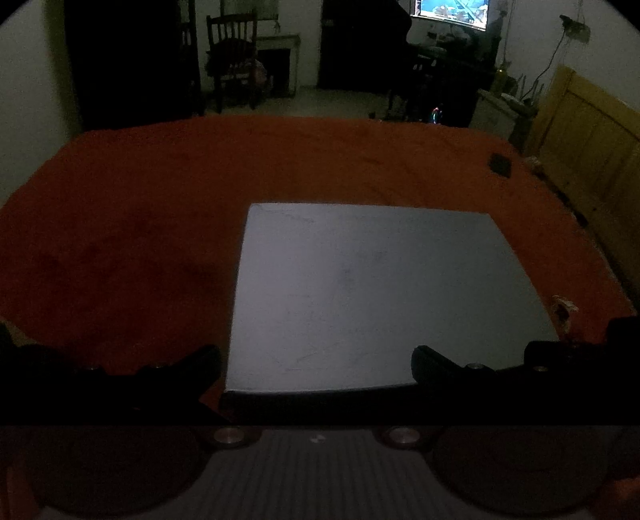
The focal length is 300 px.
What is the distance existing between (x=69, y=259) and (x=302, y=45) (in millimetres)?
3061

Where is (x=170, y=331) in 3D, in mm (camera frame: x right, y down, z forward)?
(-181, 63, 336)

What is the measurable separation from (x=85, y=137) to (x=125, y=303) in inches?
34.37

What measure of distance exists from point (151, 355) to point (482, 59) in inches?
123.17

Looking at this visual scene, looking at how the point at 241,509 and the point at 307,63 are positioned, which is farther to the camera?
the point at 307,63

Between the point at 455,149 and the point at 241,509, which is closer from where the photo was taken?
the point at 241,509

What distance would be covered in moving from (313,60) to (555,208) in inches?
113.51

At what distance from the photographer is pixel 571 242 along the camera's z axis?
0.531 meters

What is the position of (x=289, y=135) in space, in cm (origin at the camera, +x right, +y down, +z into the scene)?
(-7.2, -37.3, 70.9)

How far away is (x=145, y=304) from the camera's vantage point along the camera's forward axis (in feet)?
1.171

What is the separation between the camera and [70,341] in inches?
11.79

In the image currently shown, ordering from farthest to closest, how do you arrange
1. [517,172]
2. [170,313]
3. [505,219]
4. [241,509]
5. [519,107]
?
[519,107], [517,172], [505,219], [170,313], [241,509]

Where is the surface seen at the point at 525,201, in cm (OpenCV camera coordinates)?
(53.1, -20.0, 61.4)

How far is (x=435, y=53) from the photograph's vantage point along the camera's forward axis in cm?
192.5

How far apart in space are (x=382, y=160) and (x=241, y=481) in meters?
0.707

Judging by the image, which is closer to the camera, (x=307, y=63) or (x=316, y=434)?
(x=316, y=434)

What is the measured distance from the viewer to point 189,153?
632 millimetres

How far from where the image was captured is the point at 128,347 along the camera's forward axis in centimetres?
31.3

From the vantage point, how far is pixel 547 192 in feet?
2.220

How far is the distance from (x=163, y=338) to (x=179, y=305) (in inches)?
2.03

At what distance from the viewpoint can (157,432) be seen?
0.058 m

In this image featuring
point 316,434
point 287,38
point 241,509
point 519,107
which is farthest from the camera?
point 287,38

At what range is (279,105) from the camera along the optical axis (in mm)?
2295
